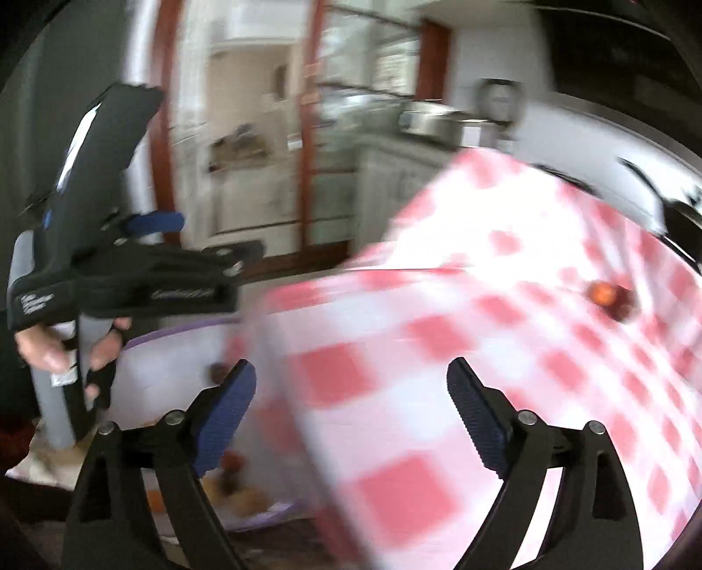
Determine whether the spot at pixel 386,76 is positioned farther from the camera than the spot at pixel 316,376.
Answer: yes
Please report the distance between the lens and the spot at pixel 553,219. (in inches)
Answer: 15.1 in
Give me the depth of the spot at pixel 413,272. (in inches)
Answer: 14.0 in
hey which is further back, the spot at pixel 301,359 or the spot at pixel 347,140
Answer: the spot at pixel 347,140
